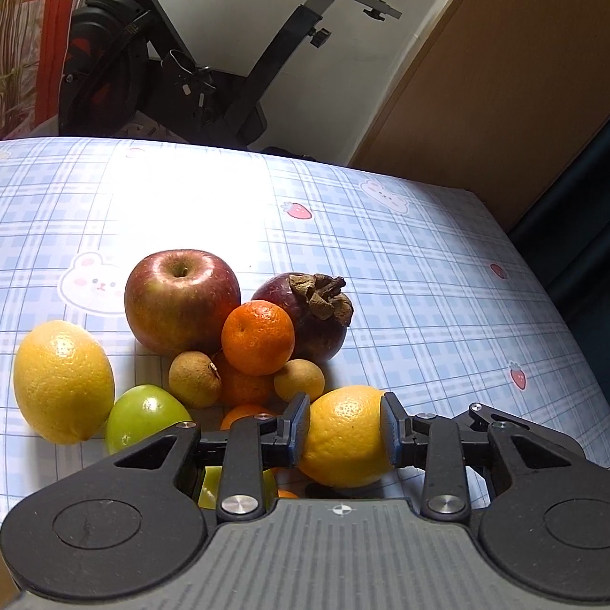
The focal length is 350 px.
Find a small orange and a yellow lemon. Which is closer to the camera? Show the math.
Small orange: pixel (257, 333), depth ~ 16.0 cm
Yellow lemon: pixel (64, 388), depth ~ 11.4 cm
Compare the depths: 11.4 < 16.0
Closer to the camera: yellow lemon
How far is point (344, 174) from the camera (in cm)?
40.1
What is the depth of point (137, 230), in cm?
22.9
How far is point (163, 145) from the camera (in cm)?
30.0
